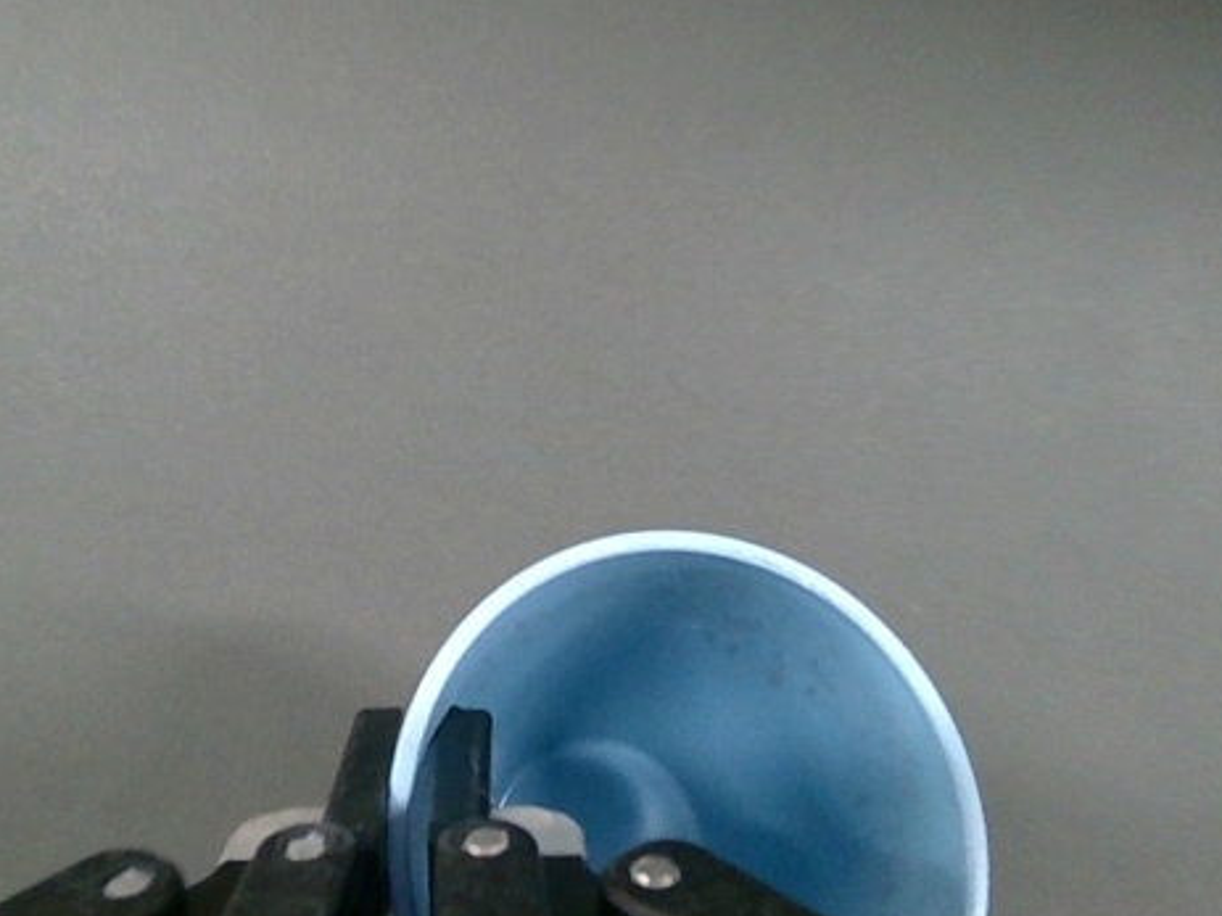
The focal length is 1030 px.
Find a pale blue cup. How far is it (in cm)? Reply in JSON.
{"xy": [676, 682], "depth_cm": 20.3}
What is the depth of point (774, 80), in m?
0.32
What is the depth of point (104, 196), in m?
0.30
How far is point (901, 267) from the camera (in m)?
0.32
